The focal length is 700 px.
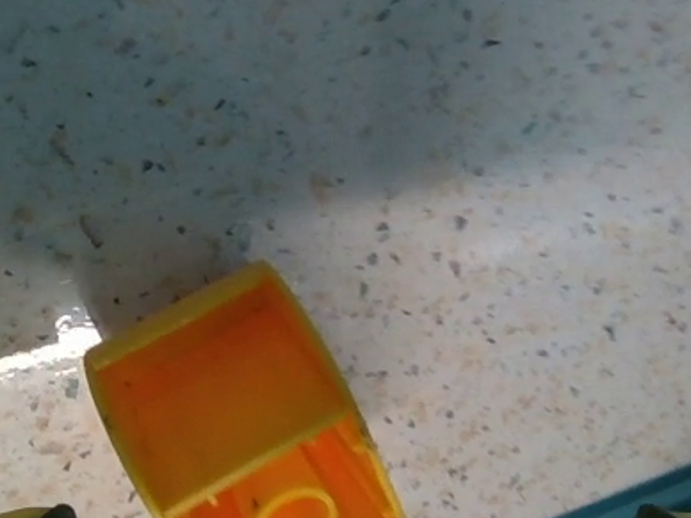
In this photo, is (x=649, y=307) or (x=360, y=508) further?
(x=649, y=307)

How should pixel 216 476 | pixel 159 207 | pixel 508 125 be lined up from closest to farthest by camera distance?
pixel 216 476 → pixel 159 207 → pixel 508 125

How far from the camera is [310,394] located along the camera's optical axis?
9.8cm

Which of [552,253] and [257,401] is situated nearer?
[257,401]

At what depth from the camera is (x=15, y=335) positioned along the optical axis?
0.382 feet

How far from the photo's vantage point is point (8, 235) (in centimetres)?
11.1

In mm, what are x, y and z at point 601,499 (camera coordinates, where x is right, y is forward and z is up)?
(76, 203, -72)

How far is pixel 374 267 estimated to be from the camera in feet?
0.46

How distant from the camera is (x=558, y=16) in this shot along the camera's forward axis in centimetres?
13.8

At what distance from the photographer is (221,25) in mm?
113

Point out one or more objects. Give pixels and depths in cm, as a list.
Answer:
- orange brick [250,444]: 9.3 cm

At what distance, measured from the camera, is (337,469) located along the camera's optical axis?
0.354 feet

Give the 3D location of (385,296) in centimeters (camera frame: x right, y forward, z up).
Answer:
(0.8, 14.4, -0.8)

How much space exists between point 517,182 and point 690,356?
88mm

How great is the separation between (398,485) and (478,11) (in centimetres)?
10.7

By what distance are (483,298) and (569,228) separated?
0.03 metres

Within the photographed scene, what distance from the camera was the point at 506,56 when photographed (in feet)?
0.45

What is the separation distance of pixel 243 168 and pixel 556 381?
0.330ft
